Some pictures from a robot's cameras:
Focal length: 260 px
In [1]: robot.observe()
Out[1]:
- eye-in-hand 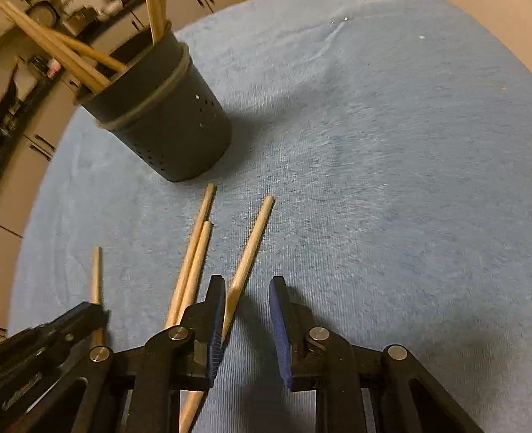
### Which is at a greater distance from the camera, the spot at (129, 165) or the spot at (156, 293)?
the spot at (129, 165)

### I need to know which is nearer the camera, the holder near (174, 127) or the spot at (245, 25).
the holder near (174, 127)

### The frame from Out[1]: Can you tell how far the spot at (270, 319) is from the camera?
0.129 m

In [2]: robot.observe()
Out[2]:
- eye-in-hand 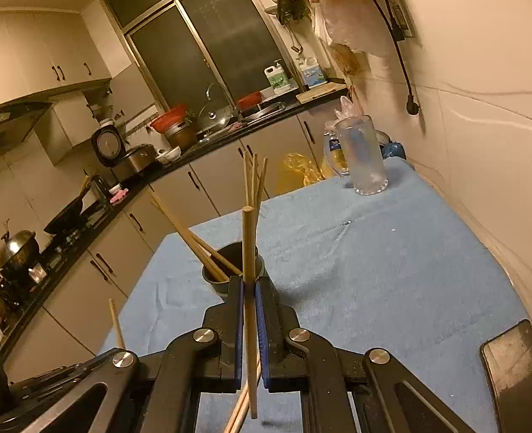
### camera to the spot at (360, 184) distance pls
0.520 m

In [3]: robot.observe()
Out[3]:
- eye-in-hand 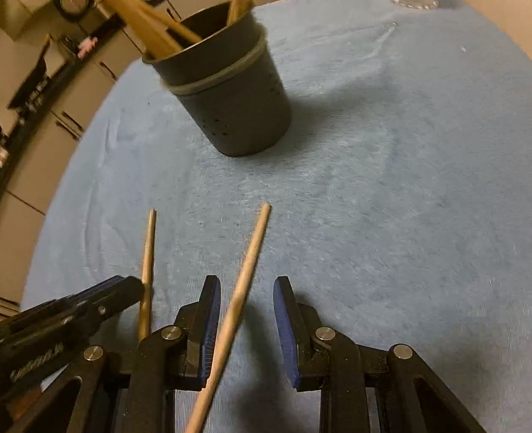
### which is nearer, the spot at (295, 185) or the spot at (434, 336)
the spot at (434, 336)

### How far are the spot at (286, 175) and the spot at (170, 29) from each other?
0.141 m

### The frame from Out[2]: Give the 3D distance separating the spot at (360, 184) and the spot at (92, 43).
2.452 m

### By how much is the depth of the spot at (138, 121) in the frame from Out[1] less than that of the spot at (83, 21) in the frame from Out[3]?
0.794 m

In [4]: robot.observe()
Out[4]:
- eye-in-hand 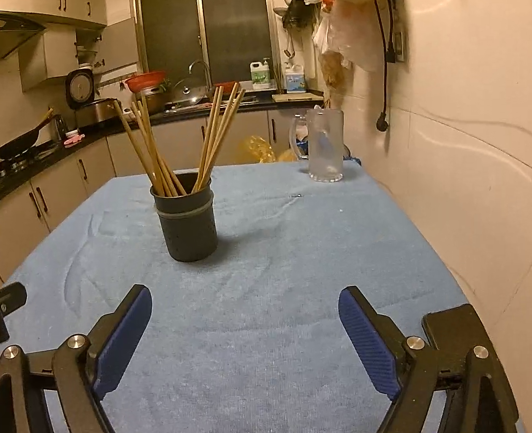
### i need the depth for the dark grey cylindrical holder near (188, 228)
0.316 m

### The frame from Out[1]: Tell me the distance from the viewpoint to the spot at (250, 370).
0.120 m

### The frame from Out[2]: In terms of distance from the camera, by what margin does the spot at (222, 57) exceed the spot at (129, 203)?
0.344 m

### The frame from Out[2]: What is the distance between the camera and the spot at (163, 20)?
1.573 m

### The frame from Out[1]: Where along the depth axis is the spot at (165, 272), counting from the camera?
0.164 m

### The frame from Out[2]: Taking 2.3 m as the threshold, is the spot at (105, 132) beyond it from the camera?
nope

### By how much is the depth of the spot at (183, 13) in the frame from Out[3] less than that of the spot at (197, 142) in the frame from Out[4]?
0.483 m

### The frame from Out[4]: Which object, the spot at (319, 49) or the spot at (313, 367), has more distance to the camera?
the spot at (319, 49)

